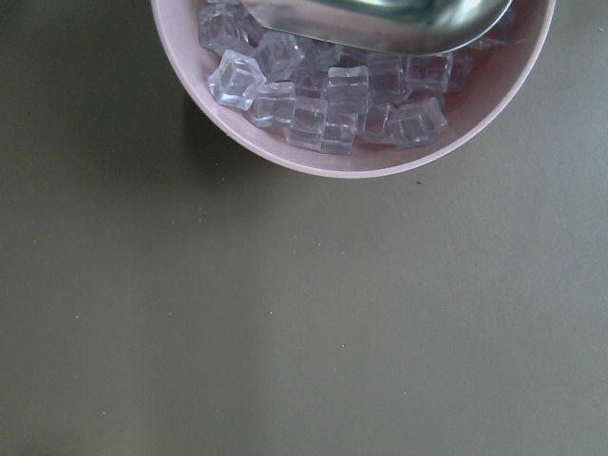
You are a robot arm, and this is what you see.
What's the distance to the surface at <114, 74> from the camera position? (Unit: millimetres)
317 millimetres
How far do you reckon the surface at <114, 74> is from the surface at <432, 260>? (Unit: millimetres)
269 millimetres
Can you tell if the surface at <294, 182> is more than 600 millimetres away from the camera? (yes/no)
no
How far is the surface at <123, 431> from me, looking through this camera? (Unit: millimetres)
342 millimetres
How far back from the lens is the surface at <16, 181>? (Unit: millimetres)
325 millimetres
